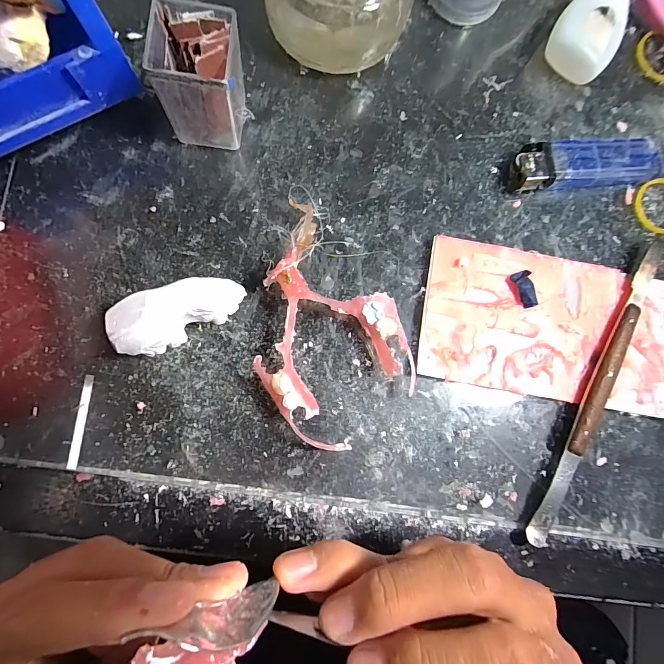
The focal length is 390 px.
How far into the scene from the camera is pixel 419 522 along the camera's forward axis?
196mm

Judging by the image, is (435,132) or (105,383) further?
(435,132)

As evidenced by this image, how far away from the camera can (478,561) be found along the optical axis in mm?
109

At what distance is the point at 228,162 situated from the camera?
20.9 cm

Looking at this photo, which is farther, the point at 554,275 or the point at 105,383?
the point at 554,275

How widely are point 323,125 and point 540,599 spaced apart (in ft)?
0.759

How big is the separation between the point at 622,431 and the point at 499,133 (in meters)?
0.176

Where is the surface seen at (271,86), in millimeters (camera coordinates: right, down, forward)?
(-34, -135, 217)

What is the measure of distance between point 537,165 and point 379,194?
0.084 m

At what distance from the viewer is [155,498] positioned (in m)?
0.187

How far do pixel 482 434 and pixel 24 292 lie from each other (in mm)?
242

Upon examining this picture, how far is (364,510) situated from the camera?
0.639 ft

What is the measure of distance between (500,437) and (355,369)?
0.084 m

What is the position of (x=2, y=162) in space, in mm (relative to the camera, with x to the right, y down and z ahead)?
(-169, -86, 199)

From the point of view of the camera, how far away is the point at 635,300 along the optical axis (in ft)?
0.684

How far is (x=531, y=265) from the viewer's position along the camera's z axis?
0.211 meters

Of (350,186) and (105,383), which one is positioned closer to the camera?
(105,383)

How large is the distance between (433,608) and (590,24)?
28.8 centimetres

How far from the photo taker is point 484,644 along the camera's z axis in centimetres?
9.5

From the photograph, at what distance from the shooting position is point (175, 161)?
207 mm

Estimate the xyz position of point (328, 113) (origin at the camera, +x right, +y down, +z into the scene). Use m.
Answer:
(-0.002, -0.120, 0.217)
